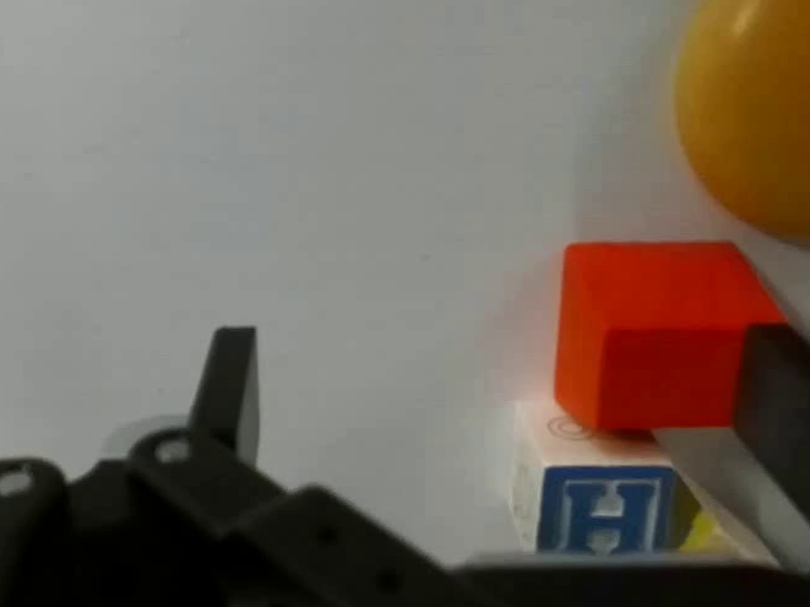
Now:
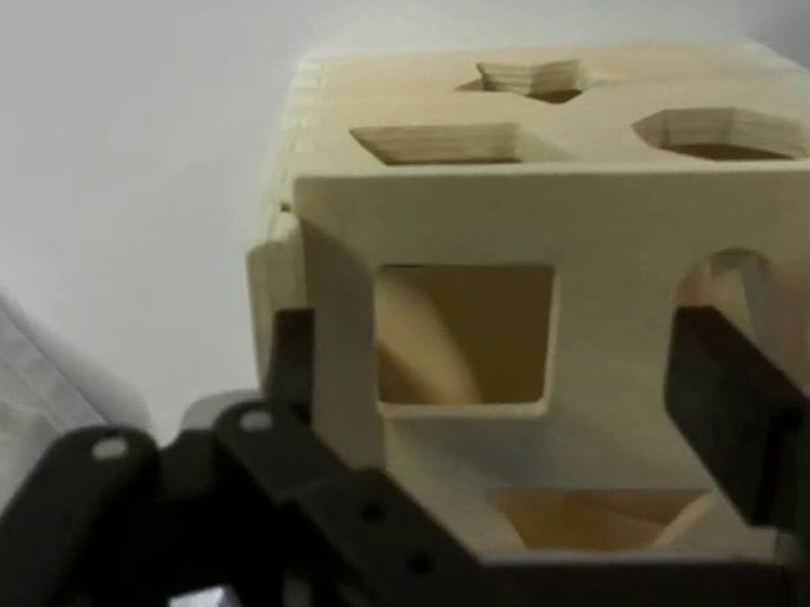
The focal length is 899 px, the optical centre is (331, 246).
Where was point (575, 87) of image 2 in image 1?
out of view
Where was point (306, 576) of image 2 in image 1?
on the gripper
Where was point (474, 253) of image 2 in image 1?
out of view
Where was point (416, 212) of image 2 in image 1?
out of view
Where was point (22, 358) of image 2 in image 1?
out of view
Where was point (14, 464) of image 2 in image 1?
out of view
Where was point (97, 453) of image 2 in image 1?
on the gripper
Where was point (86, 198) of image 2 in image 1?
out of view
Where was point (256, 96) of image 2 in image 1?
out of view
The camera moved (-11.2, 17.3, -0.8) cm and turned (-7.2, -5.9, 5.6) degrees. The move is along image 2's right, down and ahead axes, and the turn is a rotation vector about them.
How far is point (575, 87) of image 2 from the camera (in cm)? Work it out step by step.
Match in image 1: out of view, so can't triangulate
Depth by eye ≈ 26.3 cm
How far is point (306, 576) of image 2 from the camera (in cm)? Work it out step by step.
Match in image 1: it moves with the camera, so can't triangulate
Depth by eye ≈ 9.8 cm
